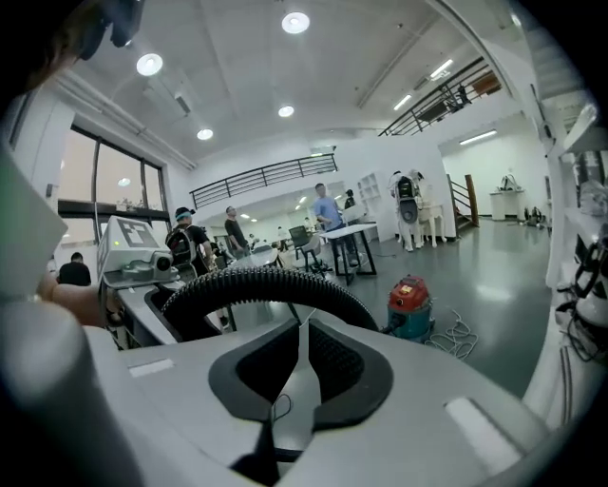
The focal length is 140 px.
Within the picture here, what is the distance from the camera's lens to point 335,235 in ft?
5.858

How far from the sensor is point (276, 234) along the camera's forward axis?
690.5 cm

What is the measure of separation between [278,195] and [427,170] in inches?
190.71

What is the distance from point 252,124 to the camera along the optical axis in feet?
14.029

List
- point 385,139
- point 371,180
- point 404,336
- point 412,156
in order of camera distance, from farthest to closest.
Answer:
point 371,180 > point 385,139 > point 412,156 > point 404,336

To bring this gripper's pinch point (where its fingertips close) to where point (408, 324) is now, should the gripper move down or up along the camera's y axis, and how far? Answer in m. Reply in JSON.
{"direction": "down", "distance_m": 0.450}

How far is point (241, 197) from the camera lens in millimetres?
5248

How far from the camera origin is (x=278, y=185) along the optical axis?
214.52 inches

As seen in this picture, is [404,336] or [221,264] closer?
[404,336]

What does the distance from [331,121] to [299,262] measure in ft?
22.055

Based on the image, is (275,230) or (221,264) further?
(275,230)

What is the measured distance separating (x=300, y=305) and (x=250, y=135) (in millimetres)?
6355

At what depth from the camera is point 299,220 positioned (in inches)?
274.33

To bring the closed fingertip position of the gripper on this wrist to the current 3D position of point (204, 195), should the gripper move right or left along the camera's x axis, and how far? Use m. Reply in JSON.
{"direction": "left", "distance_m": 3.965}

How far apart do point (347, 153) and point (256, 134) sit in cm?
365.7

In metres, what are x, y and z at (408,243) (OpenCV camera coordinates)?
(2.076, -0.072, 2.491)

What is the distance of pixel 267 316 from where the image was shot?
5.643 feet

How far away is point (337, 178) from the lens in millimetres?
5794

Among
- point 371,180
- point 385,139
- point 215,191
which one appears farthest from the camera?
point 215,191

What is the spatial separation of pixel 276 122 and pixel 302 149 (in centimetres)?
157.1

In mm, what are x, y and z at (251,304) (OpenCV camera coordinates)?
(-831, 911, 2131)

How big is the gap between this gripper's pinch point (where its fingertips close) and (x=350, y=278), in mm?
2131

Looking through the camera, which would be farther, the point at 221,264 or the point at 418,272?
the point at 221,264

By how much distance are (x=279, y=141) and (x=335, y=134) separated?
2927mm

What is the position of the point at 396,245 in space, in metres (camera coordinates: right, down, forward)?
(2.157, -0.040, 2.993)

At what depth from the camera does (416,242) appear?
2.461 m

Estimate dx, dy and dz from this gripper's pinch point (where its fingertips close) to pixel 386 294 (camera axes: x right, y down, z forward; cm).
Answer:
(96.5, 48.9, 138.4)
